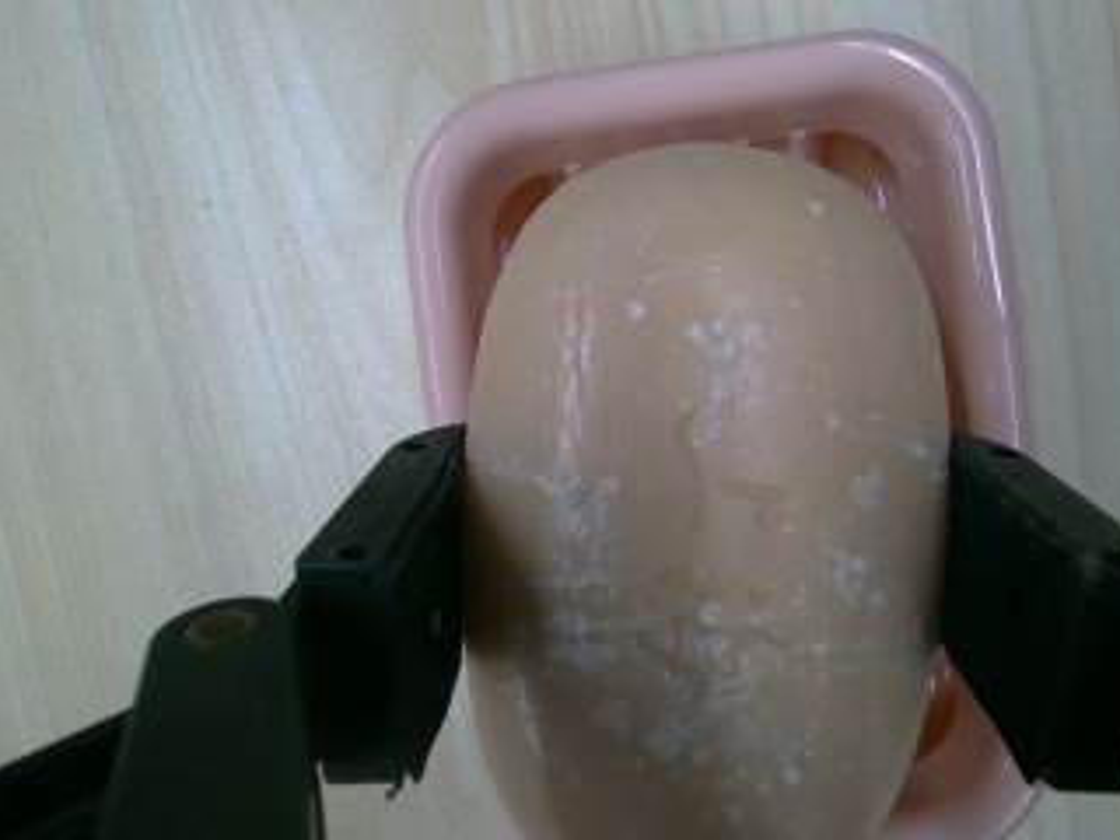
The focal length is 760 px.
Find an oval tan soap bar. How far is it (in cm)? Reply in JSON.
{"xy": [708, 491], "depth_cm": 7.2}
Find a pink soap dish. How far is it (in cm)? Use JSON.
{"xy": [852, 99], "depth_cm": 10.7}
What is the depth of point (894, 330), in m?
0.078
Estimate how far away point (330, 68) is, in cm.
14.1
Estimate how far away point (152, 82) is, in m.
0.143
